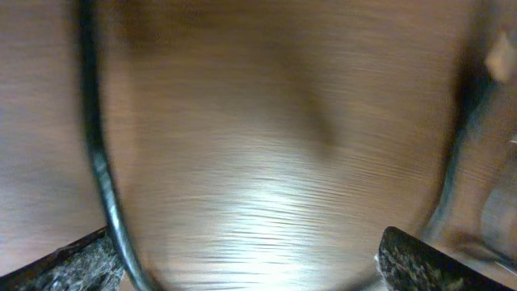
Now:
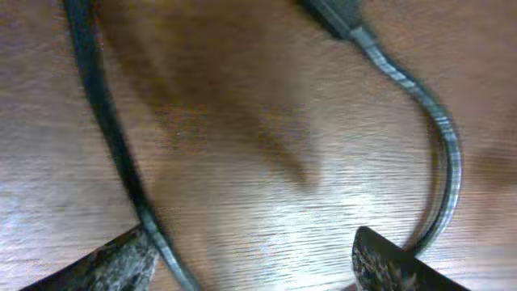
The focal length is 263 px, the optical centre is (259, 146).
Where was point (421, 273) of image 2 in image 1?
on the gripper
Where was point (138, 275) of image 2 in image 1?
on the gripper
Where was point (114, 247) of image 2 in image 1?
on the gripper
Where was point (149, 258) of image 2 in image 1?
on the gripper
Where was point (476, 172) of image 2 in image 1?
out of view
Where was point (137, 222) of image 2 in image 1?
on the gripper
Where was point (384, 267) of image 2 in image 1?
on the gripper
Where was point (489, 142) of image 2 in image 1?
out of view
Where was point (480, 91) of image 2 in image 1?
out of view
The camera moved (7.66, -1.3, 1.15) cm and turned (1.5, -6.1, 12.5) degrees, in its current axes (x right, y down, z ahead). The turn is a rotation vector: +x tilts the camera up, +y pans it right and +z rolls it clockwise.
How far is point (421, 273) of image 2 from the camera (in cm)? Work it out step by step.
Same point in image 1: it moves with the camera, so can't triangulate
Depth by eye ~ 6.2 cm
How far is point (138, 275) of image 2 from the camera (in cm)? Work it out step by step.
Same point in image 1: it moves with the camera, so can't triangulate
Depth by eye ~ 8.2 cm
